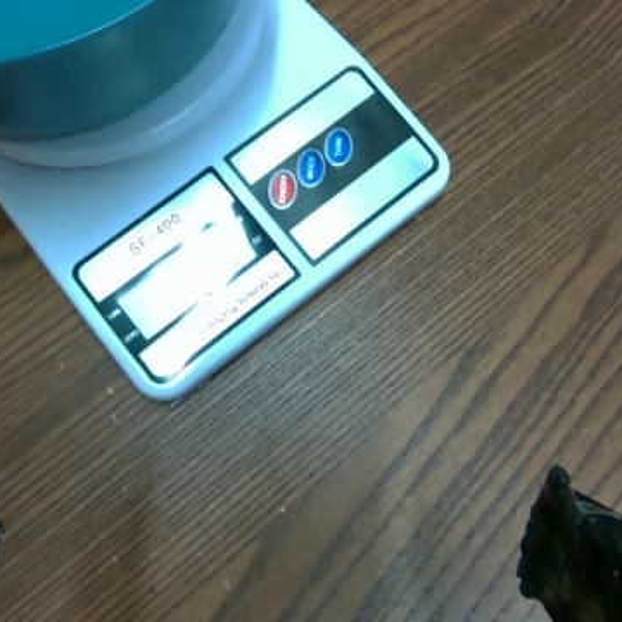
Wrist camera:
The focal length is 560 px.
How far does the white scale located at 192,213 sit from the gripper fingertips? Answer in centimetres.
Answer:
14.3
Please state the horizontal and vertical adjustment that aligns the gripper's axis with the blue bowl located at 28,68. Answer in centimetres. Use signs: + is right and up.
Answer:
[-6.2, 6.6]
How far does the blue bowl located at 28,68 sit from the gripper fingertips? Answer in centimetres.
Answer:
12.4
